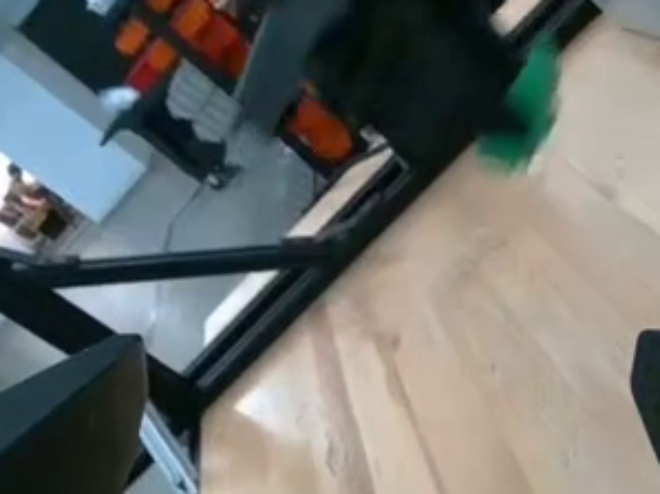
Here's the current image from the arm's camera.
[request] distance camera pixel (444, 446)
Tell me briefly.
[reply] Around 436 mm.
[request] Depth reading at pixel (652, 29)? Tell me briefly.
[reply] Roughly 516 mm from the viewpoint.
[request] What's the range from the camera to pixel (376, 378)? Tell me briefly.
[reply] It's 541 mm away.
